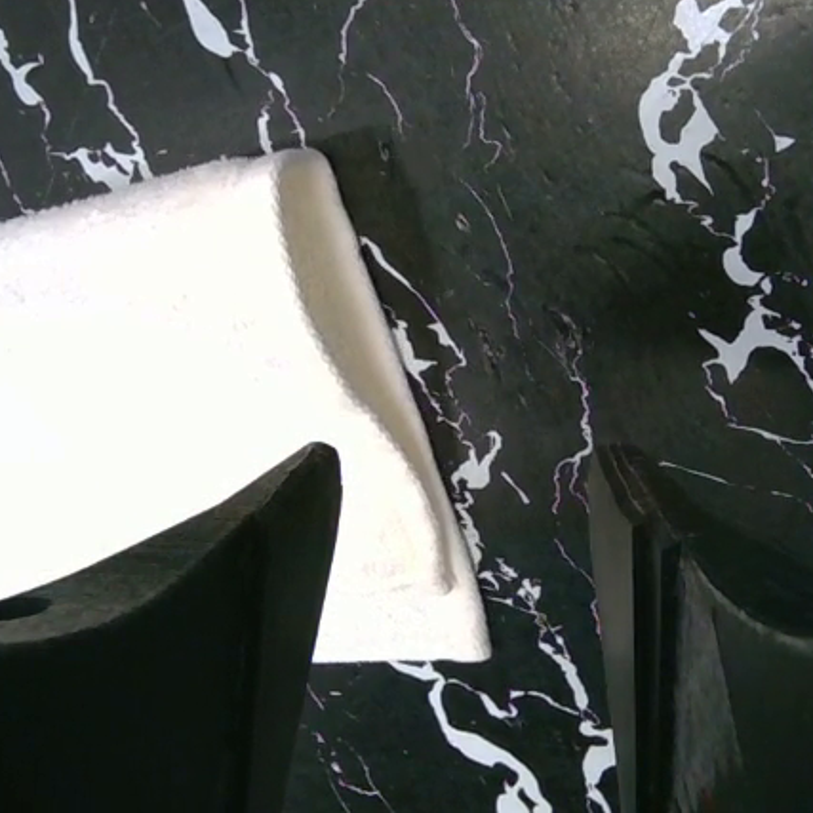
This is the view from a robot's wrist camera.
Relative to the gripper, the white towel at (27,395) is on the left.
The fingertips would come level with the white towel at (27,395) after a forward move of 3 inches.
